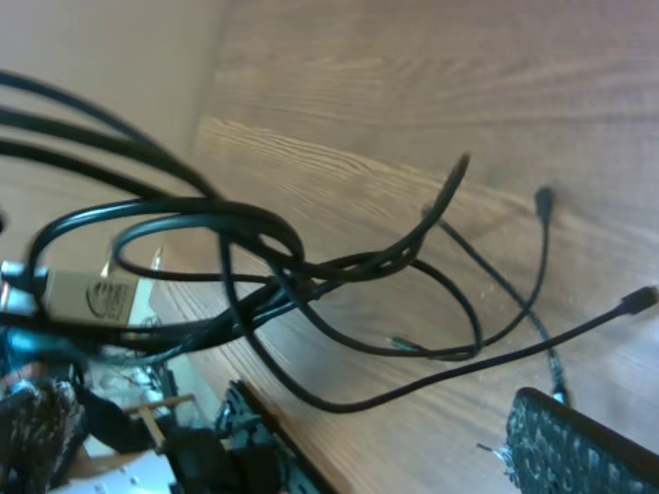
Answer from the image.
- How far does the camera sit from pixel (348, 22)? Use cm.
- 61.6 cm from the camera.
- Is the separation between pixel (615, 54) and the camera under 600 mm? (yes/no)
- yes
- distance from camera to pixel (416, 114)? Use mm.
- About 506 mm.
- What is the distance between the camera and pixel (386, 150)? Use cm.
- Roughly 53.0 cm.
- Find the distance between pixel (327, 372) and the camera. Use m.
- Estimated at 0.542 m.
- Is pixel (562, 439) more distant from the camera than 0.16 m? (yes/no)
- no
